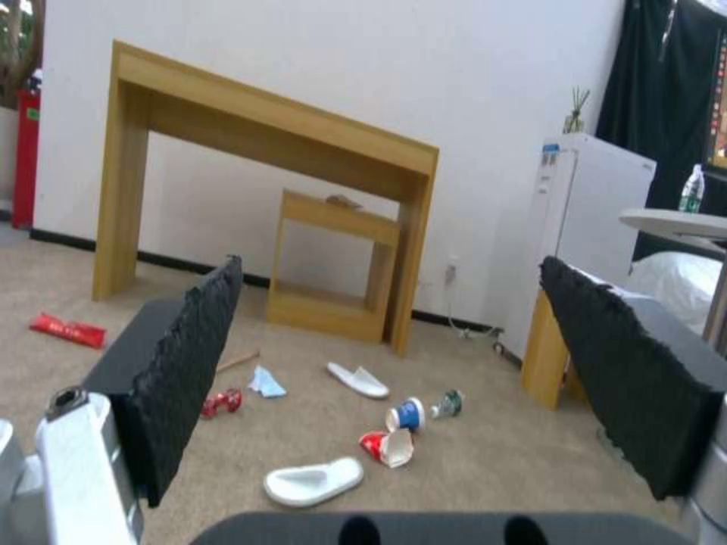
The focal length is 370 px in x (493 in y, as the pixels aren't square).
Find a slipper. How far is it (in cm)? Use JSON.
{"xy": [309, 485], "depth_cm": 84.7}
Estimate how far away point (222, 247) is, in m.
2.13
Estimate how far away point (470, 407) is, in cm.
148.1
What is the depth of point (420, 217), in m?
1.71
